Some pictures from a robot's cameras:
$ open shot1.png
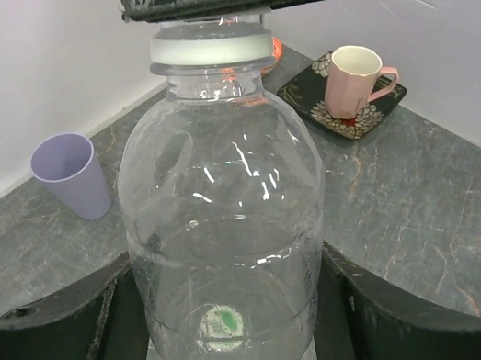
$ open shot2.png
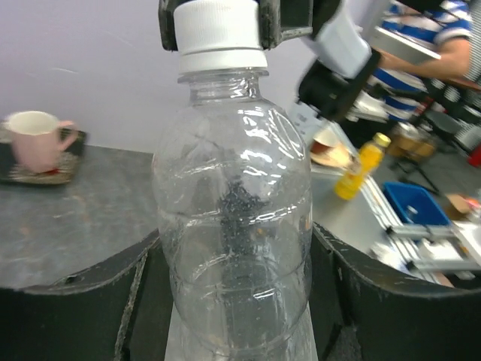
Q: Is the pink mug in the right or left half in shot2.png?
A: left
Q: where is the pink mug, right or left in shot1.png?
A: right
